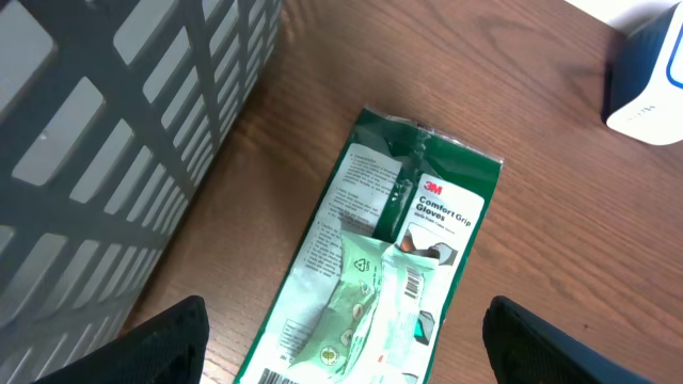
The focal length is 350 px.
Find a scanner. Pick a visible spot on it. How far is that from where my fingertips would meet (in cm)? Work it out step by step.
Where the fingertips would meet: pixel (340, 315), depth ≈ 9.5 cm
Scanner: pixel (651, 86), depth ≈ 34.0 cm
Forward = object depth - fingertip depth = 34.0 - 9.5 = 24.5 cm
Right of the fingertips ≈ 30.6 cm
Down from the fingertips ≈ -13.9 cm
Total distance = sqrt(forward^2 + right^2 + down^2) = sqrt(24.5^2 + 30.6^2 + (-13.9)^2) = 41.6 cm
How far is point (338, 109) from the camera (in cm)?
32.8
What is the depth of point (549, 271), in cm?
33.3
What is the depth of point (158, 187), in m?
0.16
